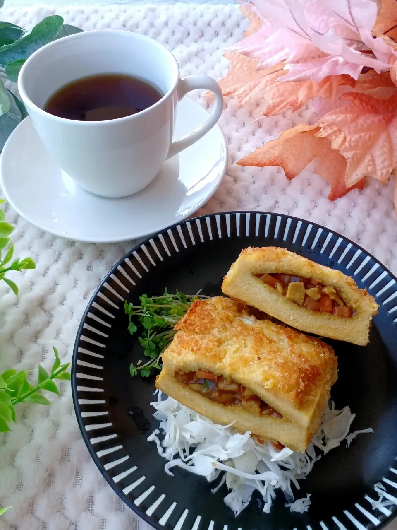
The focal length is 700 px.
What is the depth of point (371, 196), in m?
0.42
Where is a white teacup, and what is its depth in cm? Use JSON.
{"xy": [119, 138], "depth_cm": 35.4}
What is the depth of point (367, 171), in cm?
38.2
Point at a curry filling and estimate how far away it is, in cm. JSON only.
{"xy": [225, 392], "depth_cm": 33.4}
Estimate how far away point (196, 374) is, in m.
0.34
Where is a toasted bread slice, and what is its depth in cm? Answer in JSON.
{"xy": [253, 368], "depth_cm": 32.7}
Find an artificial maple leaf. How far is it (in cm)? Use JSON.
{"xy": [302, 155], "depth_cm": 41.6}
